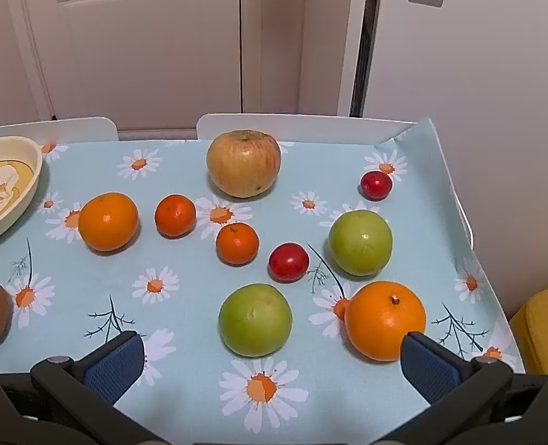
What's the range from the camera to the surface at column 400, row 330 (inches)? The depth is 10.3 inches.
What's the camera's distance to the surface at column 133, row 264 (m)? The surface at column 133, row 264 sits about 0.349 metres away.
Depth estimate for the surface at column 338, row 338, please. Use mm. The surface at column 338, row 338 sits about 305 millimetres away.
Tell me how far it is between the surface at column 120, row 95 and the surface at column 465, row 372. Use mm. Around 1513 millimetres, point to point.
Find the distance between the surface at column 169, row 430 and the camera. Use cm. I'd say 24.7 centimetres.
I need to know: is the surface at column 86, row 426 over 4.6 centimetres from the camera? yes
